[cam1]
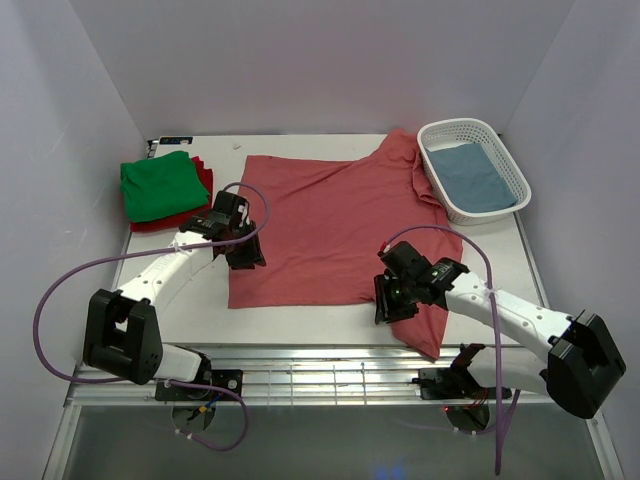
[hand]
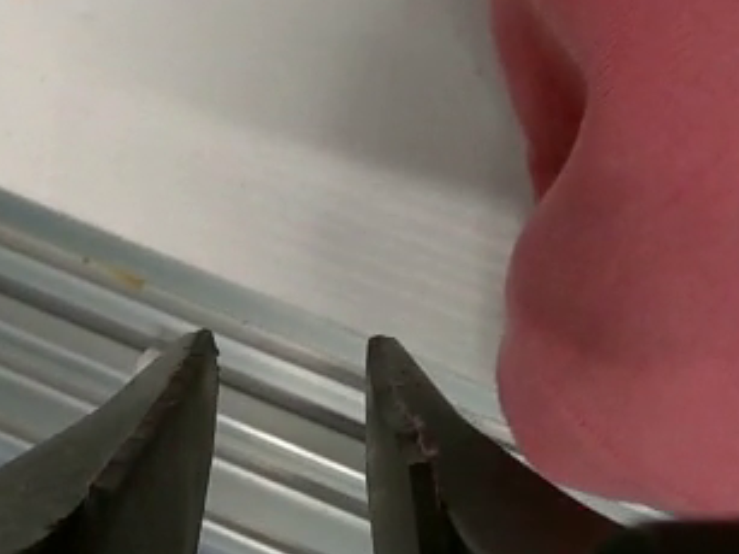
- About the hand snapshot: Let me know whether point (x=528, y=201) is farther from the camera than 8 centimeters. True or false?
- true
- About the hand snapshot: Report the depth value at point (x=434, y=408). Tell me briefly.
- Around 11.0 centimeters.
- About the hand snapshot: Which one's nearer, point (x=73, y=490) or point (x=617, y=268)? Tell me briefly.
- Point (x=73, y=490), by the look of it.
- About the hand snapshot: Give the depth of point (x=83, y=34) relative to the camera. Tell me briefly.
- Estimated at 18.2 centimeters.
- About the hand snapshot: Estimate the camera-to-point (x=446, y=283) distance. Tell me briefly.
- It's 19.3 centimeters away.
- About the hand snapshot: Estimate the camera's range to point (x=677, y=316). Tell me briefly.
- About 17.2 centimeters from the camera.
